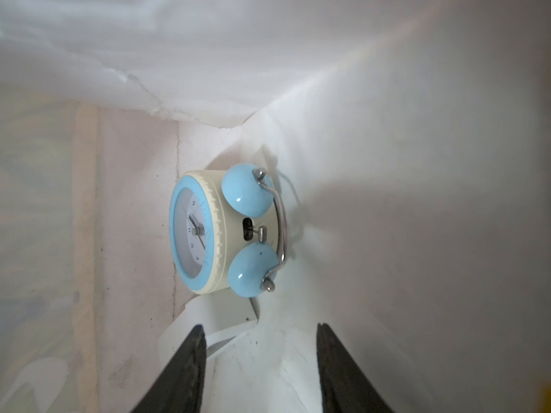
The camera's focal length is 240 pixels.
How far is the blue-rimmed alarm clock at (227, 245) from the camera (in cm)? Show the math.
Physical size ~ 6.6 cm
Edges: (226, 171), (229, 286)
Apparent size = sqrt((229 - 226)**2 + (286 - 171)**2) = 115 px
Depth = focal length * physical size / apparent size = 240 * 6.6 / 115 = 13.8 cm
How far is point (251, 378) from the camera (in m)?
0.188
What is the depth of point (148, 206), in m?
0.225
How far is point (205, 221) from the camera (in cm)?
14.5
